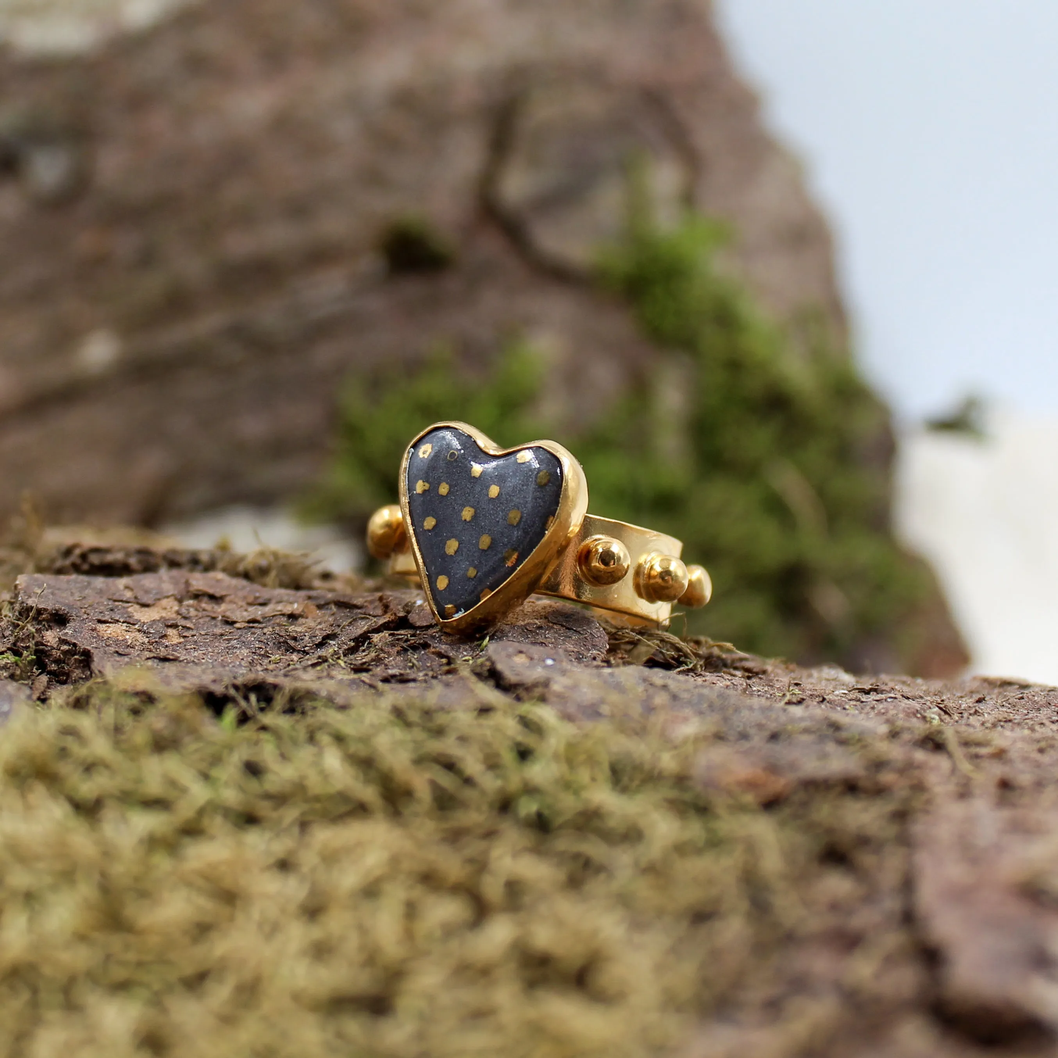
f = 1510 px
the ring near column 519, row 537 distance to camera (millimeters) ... 104
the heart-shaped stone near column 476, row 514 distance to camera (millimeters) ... 106
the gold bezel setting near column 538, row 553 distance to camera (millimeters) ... 103
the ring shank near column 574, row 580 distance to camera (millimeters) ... 106
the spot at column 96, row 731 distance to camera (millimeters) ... 81
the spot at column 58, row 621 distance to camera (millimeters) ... 97
